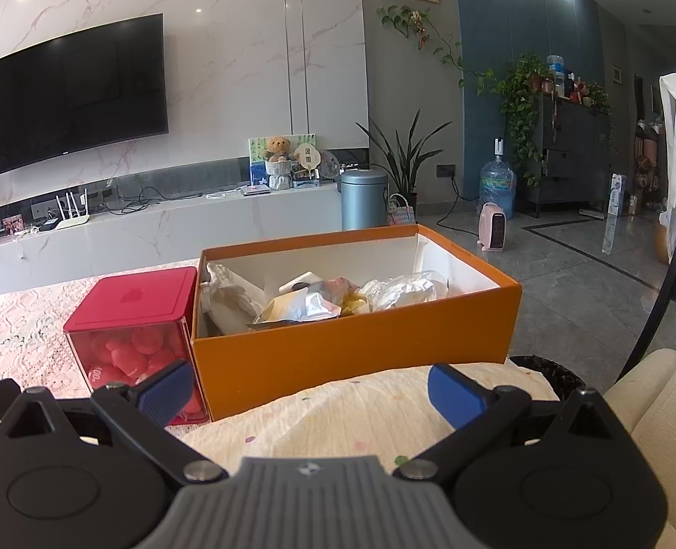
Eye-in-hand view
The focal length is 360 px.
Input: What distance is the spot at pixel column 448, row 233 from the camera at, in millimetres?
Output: 2103 millimetres
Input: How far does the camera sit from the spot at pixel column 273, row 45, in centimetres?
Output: 172.8 centimetres
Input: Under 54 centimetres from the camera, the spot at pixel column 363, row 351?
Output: Yes
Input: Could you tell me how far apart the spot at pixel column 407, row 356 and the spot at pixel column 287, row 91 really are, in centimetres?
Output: 193.6 centimetres
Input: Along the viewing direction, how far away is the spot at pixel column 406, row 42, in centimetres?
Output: 198.5 centimetres
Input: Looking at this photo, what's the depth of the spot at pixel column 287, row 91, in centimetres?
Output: 186.0 centimetres
